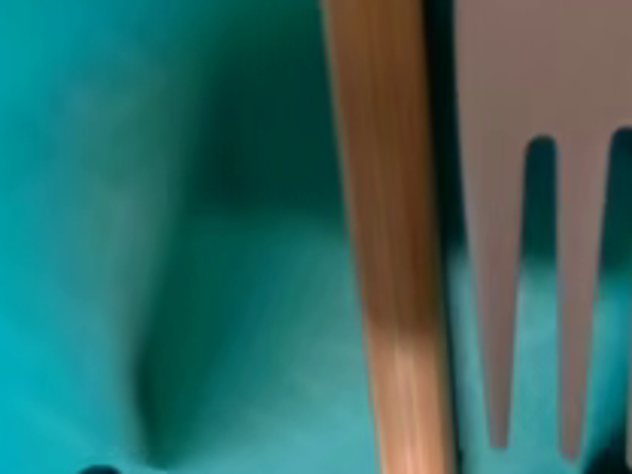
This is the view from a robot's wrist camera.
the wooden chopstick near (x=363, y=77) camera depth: 74 mm.
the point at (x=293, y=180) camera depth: 85 mm.
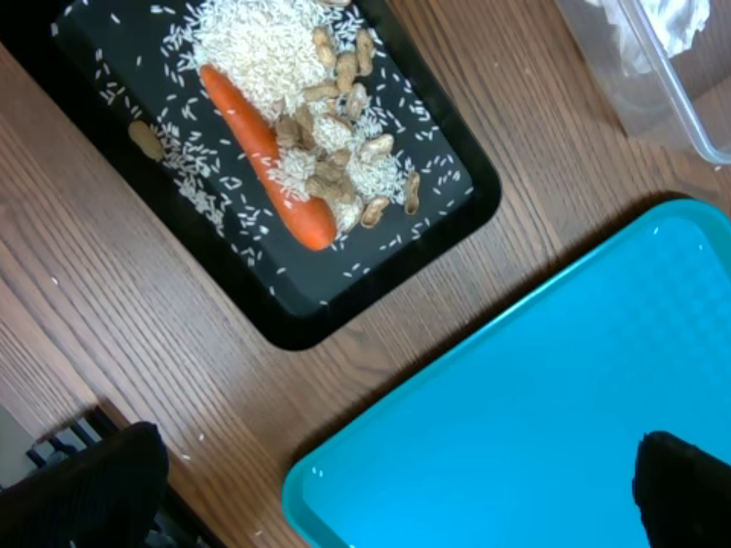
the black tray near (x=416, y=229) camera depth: 354 mm.
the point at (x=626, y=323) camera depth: 376 mm.
